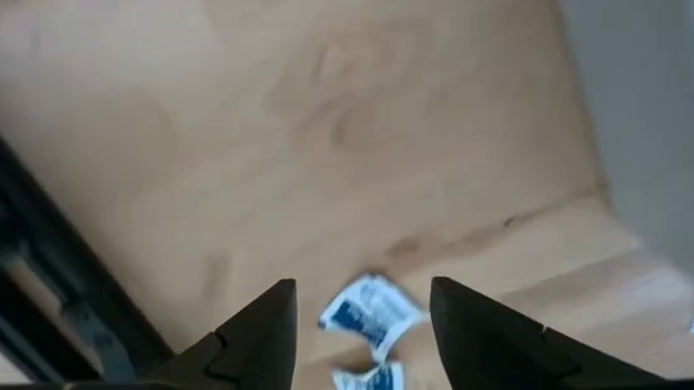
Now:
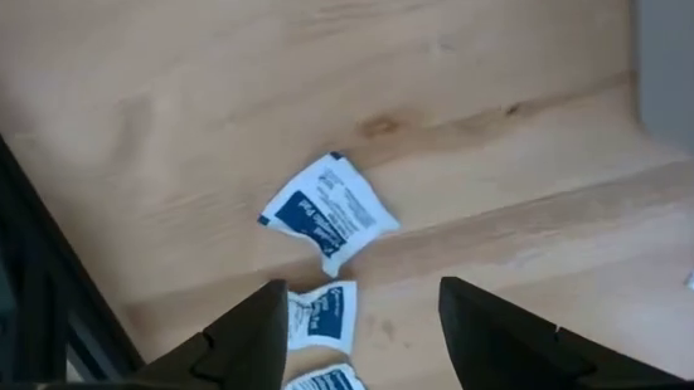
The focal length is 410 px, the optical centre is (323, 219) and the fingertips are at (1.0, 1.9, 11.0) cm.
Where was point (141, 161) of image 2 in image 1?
[223, 295]
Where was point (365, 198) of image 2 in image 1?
[399, 300]
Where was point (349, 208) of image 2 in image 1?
[387, 308]
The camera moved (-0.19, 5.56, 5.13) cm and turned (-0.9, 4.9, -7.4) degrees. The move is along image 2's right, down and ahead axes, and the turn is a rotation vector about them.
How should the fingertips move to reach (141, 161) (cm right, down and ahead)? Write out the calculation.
Same point in image 1: (223, 295)
Lens distortion: small
Without the rotation = (223, 295) rotated by (0.9, -4.9, 7.4) degrees = (177, 274)
Disparity in y = 274 - 161 = 113 px
Pixels from centre = 274 - 219 = 55 px
Depth = (focal length · move down - pixels from centre · move ahead) / disparity = (410 · 5.56 - 55 · 5.13) / 113 = (2279.6 - 282.15) / 113 = 1997.45 / 113 = 17.7 cm
Right of the camera = (x - centre x) · depth / focal length = (141 - 323) · 17.7 / 410 = -7.9 cm
Down from the camera = (y - centre y) · depth / focal length = (161 - 219) · 17.7 / 410 = -2.5 cm
Offset = (right, down, depth) - fingertips = (-7.9, -2.5, 17.7) - (1.0, 1.9, 11.0) = (-8.9, -4.4, 6.7) cm
Between the fingers? no
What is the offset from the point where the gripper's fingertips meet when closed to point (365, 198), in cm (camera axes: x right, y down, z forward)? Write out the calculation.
Same point in image 1: (399, 300)
Lens distortion: small
Without the rotation = (399, 300) rotated by (0.9, -4.9, 7.4) degrees = (353, 299)
Disparity in y = 299 - 198 = 101 px
Pixels from centre = 299 - 219 = 80 px
Depth = (focal length · move down - pixels from centre · move ahead) / disparity = (410 · 5.56 - 80 · 5.13) / 101 = (2279.6 - 410.4) / 101 = 1869.2 / 101 = 18.5 cm
Right of the camera = (x - centre x) · depth / focal length = (365 - 323) · 18.5 / 410 = 1.9 cm
Down from the camera = (y - centre y) · depth / focal length = (198 - 219) · 18.5 / 410 = -0.9 cm
Offset = (right, down, depth) - fingertips = (1.9, -0.9, 18.5) - (1.0, 1.9, 11.0) = (0.9, -2.8, 7.5) cm
Between the fingers? no
